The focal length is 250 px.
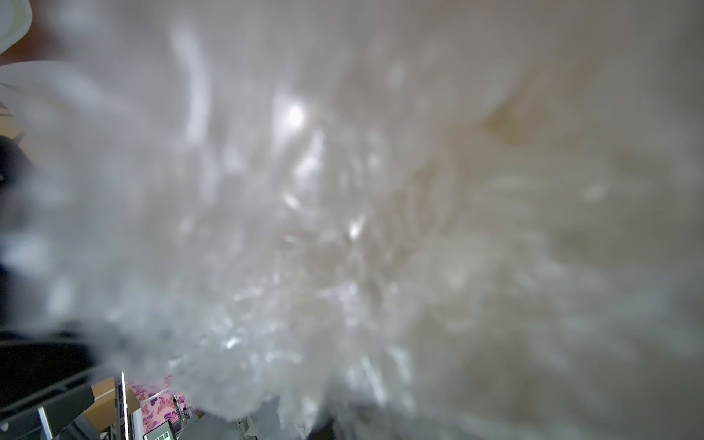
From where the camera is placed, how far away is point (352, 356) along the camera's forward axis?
3.28 inches

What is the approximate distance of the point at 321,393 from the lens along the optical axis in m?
0.082

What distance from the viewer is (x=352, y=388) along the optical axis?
7.4cm

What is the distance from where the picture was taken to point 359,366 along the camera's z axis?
0.080 metres
